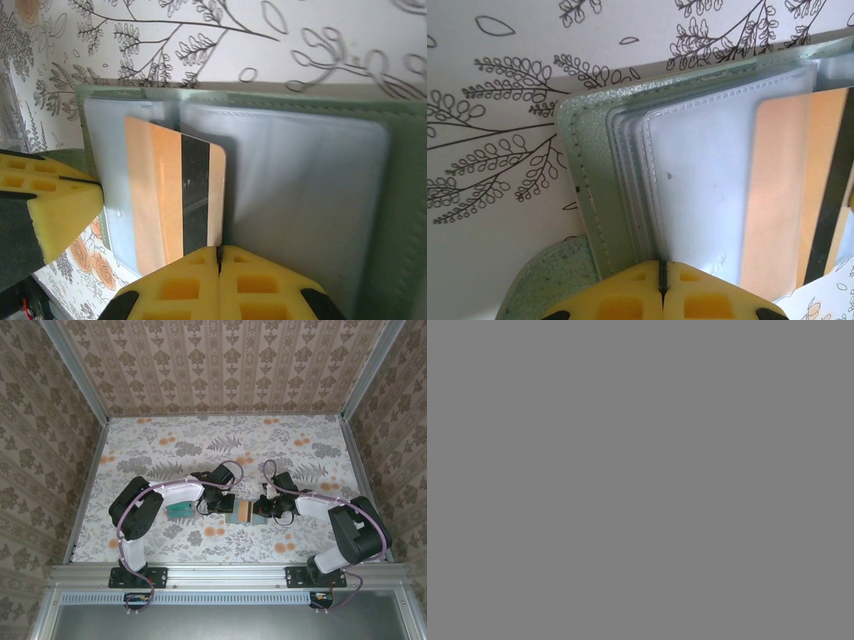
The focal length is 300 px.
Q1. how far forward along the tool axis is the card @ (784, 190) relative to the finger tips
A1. 18 mm

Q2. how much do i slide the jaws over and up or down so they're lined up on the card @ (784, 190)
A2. Right by 42 mm, up by 21 mm

